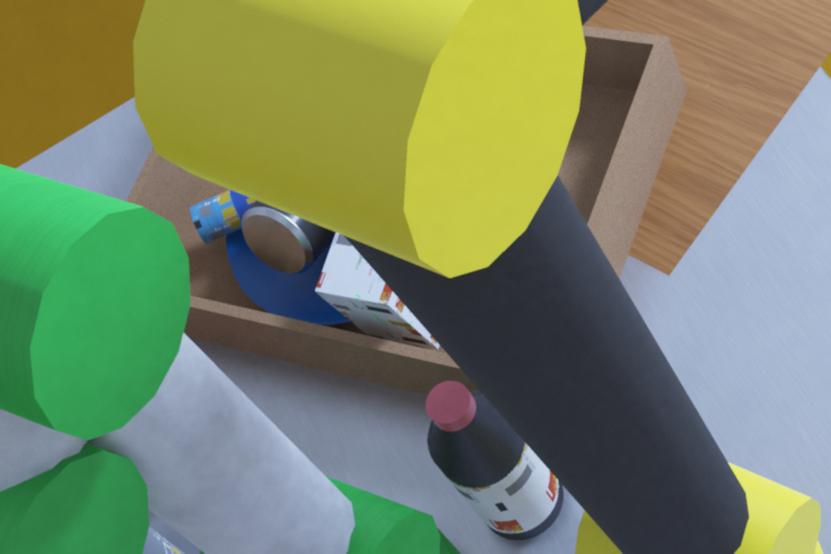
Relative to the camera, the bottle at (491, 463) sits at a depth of 1.11 m.
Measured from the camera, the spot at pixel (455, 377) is 1.24 m away.
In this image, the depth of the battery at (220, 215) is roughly 1.38 m.
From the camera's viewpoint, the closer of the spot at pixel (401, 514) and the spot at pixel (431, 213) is the spot at pixel (431, 213).
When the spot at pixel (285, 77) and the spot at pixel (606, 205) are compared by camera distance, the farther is the spot at pixel (606, 205).
